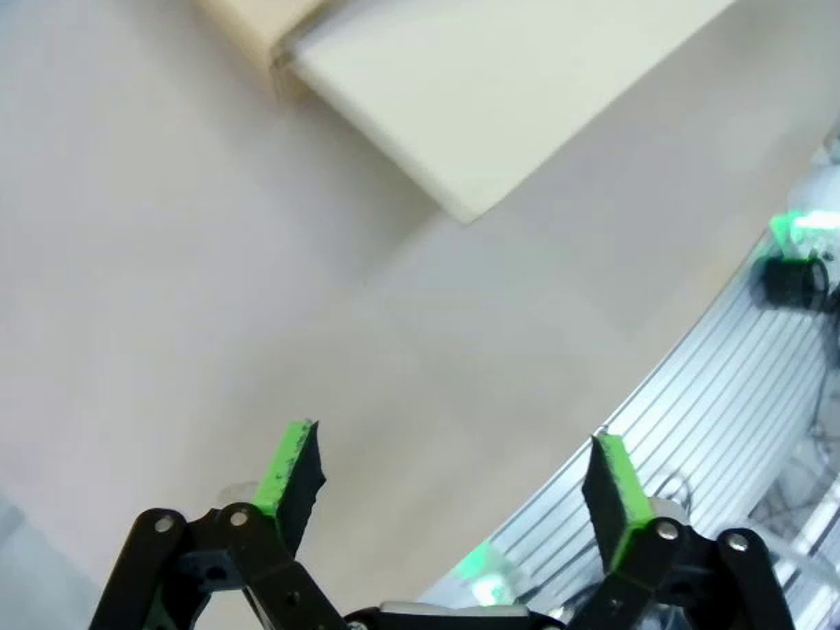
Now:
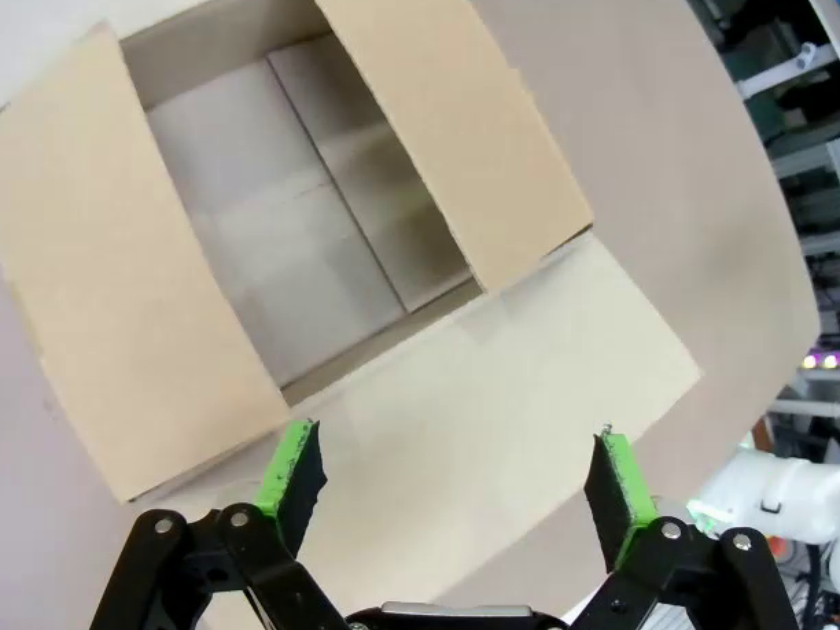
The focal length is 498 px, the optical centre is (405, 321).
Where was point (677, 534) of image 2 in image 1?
on the gripper
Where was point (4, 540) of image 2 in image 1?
[120, 238]
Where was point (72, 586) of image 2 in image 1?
[201, 267]
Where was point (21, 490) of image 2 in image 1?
[136, 176]
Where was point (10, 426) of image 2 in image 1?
[119, 117]
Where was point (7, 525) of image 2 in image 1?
[123, 218]
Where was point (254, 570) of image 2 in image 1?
on the gripper
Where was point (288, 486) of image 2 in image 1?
on the gripper
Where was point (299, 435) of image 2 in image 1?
on the gripper
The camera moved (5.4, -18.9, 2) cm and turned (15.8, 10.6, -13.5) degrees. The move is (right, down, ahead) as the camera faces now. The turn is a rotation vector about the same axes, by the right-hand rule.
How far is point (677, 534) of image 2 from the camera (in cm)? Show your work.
In image 1: it moves with the camera, so can't triangulate
Depth ≈ 9.0 cm
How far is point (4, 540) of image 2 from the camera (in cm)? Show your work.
In image 1: (120, 238)
Lens distortion: too large to triangulate
Depth ≈ 25.2 cm
